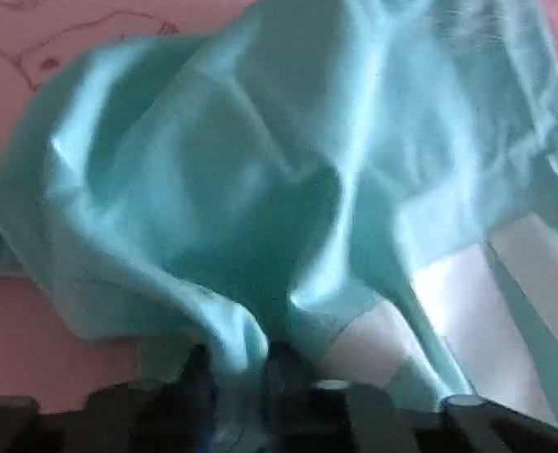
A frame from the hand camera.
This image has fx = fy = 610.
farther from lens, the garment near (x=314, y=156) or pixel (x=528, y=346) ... pixel (x=528, y=346)
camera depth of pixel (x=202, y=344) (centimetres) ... 12.6
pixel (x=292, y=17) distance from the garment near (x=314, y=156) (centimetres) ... 5.1
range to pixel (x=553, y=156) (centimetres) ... 20.5
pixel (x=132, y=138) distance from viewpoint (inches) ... 5.8
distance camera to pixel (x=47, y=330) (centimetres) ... 18.5
